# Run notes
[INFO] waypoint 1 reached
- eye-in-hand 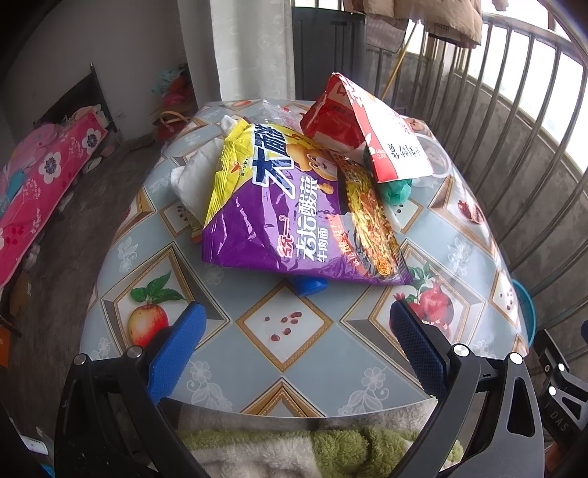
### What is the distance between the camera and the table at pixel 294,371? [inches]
7

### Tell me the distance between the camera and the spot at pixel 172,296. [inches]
9

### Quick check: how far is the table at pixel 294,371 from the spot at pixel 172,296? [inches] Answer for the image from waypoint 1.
6

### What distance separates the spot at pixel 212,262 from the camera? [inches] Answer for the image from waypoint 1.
6

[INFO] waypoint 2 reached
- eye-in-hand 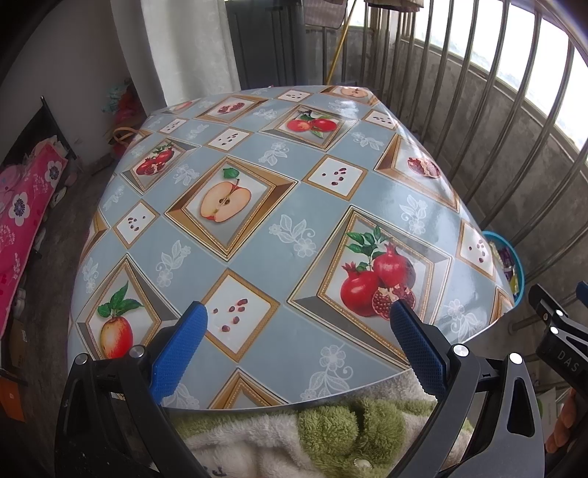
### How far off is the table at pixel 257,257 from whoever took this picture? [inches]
9

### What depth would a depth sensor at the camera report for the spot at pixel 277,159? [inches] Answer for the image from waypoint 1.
8

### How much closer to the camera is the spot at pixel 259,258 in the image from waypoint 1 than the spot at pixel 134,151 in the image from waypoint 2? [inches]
8

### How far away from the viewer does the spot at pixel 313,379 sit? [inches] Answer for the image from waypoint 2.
6

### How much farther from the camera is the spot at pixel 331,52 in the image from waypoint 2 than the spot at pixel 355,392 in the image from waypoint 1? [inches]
40

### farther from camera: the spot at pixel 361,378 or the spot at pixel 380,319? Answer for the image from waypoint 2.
spot at pixel 380,319

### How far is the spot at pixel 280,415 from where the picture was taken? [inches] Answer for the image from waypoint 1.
6

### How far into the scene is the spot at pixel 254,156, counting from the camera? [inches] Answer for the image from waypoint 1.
7

